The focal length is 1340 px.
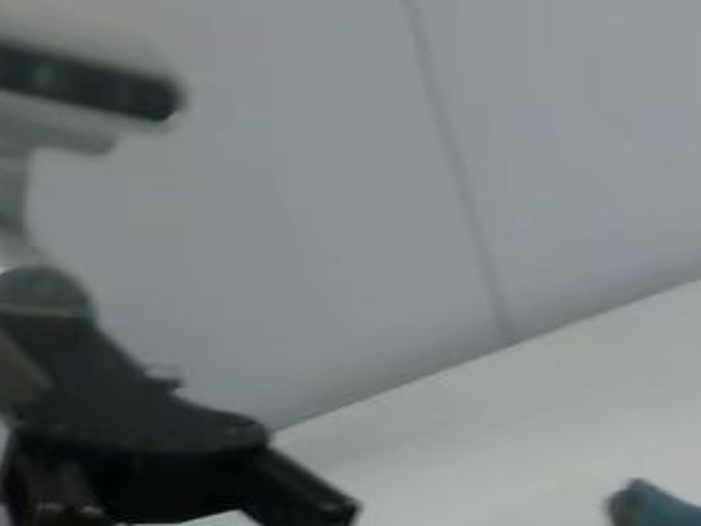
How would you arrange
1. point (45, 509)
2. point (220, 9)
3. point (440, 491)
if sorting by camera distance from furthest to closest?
point (220, 9)
point (440, 491)
point (45, 509)

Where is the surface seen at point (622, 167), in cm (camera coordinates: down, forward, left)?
(-6.1, 88.9, -17.6)

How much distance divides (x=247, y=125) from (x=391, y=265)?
12.9cm

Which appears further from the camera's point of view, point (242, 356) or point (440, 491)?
point (242, 356)

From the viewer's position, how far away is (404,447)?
74.9 cm

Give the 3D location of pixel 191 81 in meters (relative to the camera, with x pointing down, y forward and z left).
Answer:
(-0.109, 0.816, 0.096)

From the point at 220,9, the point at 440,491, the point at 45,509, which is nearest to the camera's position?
the point at 45,509

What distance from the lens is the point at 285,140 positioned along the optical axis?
83.5 cm

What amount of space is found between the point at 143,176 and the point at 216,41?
0.303 ft

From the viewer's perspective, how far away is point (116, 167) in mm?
815

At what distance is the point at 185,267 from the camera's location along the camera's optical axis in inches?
32.88

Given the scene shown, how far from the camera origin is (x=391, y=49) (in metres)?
0.841

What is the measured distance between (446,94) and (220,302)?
0.632 ft

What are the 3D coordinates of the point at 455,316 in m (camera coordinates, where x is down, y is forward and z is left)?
(0.035, 0.881, -0.069)

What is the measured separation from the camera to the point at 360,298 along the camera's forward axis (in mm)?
865

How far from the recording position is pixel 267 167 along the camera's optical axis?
0.836m

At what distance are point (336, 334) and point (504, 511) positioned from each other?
0.261 m

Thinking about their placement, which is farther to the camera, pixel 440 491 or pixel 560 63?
pixel 560 63

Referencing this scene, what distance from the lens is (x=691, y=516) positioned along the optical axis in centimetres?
49.4

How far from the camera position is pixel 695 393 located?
699 millimetres

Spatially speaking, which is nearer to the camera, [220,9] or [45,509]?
[45,509]

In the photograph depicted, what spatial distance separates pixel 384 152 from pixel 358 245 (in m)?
0.061

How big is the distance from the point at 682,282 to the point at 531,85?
0.560ft
